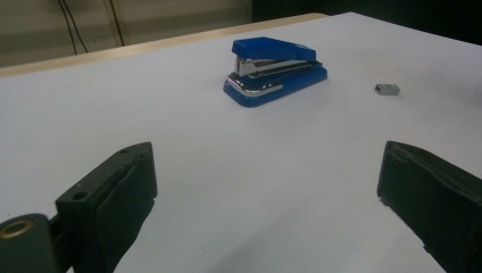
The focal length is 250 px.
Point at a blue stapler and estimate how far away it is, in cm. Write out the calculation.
Pixel: (279, 67)
Opposite edges: (275, 40), (275, 98)
Apparent span = 98 - 40 = 58 px
Actual span ≈ 6.2 cm
Depth = focal length × actual span / apparent span = 250 × 6.2 / 58 = 26.7 cm
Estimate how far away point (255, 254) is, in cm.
14.7
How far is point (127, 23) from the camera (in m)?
1.309
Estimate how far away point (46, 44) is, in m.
1.120
